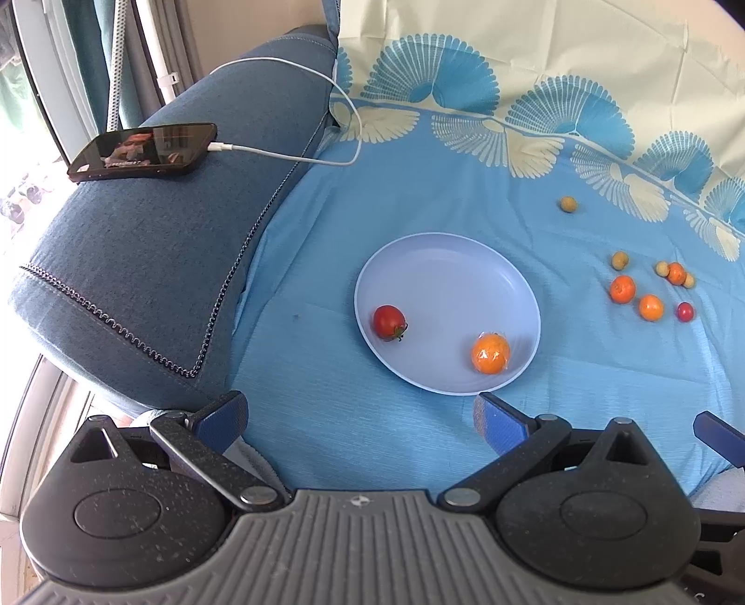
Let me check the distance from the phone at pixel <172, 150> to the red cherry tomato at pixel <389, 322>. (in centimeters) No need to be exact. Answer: 26 cm.
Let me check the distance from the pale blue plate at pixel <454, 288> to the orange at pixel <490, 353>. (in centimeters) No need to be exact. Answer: 10 cm.
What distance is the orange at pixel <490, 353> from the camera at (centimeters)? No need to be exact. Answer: 30 cm.
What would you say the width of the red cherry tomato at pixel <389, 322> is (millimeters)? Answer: 32 mm.
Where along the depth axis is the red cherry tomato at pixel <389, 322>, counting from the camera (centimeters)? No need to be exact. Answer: 32 cm.
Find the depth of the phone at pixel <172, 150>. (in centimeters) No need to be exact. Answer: 25 cm.
